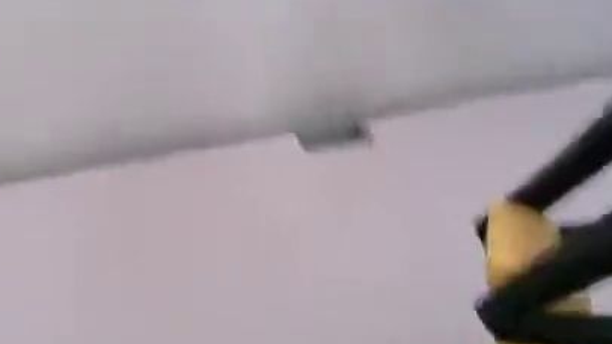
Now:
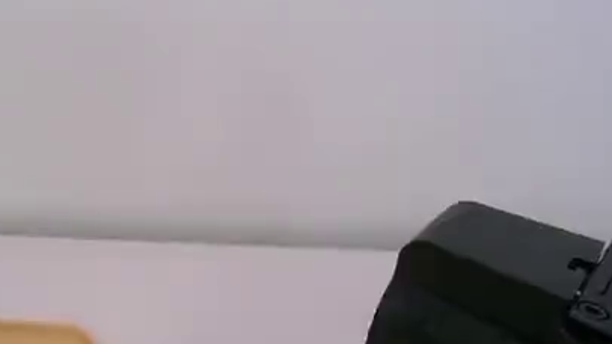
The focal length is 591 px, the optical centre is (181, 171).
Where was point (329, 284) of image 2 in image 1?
[165, 195]
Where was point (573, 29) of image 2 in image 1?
out of view
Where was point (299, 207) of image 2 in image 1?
[120, 106]
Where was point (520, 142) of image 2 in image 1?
out of view
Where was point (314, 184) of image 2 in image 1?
[130, 77]
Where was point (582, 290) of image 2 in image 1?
moved
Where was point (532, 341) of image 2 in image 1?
moved
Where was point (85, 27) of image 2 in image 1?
out of view
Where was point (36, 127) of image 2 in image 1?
out of view
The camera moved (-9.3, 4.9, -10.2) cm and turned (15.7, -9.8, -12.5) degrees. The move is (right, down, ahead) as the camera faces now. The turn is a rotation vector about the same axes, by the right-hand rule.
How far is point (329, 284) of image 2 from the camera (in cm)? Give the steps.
Match in image 1: (165, 195)
Lens distortion: small
With the camera's turn undone = (165, 195) rotated by (-15.7, 9.8, 12.5) degrees = (245, 371)
Parallax in y = 371 - 284 = 87 px
Pixels from centre = 371 - 171 = 200 px
Depth = (focal length · move down - pixels from centre · move ahead) / parallax = (591 · 4.9 - 200 · (-10.2)) / 87 = (2895.9 - (-2040)) / 87 = 4935.9 / 87 = 56.7 cm
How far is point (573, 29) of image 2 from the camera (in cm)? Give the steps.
Match in image 1: out of view, so can't triangulate
Depth by eye ≈ 52.8 cm
